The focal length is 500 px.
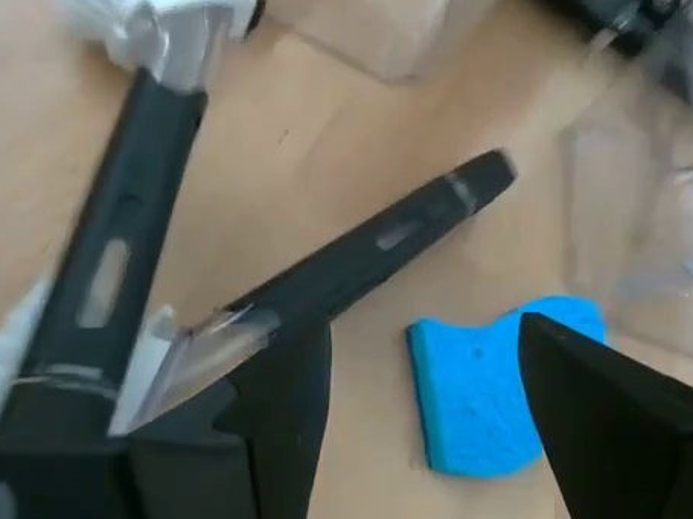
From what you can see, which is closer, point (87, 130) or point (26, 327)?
point (26, 327)

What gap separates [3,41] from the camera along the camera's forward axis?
0.744ft

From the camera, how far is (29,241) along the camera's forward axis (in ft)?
0.648

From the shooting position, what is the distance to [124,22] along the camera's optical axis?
0.220m

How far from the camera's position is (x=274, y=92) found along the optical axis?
0.271m

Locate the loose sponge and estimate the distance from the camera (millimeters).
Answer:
(494, 401), 223 millimeters

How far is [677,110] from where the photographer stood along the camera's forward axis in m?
0.385

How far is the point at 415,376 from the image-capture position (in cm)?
22.8

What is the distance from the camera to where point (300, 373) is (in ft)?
0.269

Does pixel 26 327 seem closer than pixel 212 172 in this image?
Yes

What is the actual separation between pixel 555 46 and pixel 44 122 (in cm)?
35.6

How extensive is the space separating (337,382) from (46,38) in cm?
20.8

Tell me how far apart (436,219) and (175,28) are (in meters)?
0.142

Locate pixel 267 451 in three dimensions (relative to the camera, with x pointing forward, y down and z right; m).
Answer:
(0.066, 0.026, -0.010)

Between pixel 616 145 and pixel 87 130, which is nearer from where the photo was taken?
pixel 87 130

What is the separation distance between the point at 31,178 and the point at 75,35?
81mm

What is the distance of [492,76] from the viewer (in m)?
0.346

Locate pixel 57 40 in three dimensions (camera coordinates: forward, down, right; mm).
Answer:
(236, -103, -135)
